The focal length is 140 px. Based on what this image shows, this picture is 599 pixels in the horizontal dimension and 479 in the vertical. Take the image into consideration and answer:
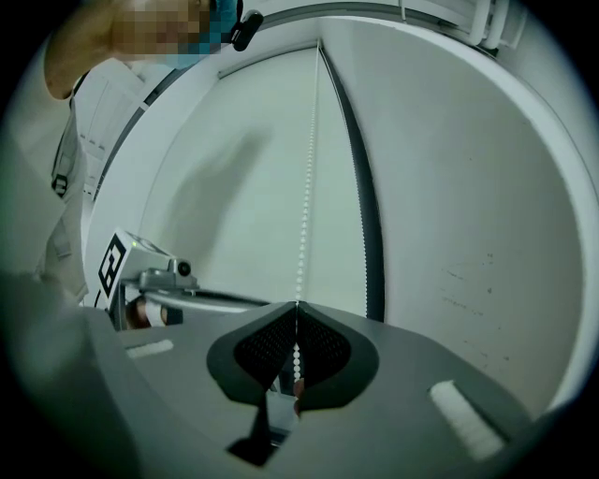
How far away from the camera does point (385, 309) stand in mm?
196

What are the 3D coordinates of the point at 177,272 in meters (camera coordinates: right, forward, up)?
(-0.127, 0.116, -0.037)

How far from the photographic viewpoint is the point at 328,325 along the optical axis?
75 millimetres

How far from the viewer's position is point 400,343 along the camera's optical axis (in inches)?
1.95

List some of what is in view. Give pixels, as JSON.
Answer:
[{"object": "dark frame strip", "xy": [365, 206]}]

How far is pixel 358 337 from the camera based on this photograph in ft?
0.198

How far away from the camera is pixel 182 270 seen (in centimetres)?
12.5

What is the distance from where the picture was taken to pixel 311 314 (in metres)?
0.089

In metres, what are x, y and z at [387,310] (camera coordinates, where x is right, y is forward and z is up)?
(0.142, 0.198, -0.122)

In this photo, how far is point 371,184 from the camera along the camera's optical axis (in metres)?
0.245

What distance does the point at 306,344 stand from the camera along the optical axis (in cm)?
9.0
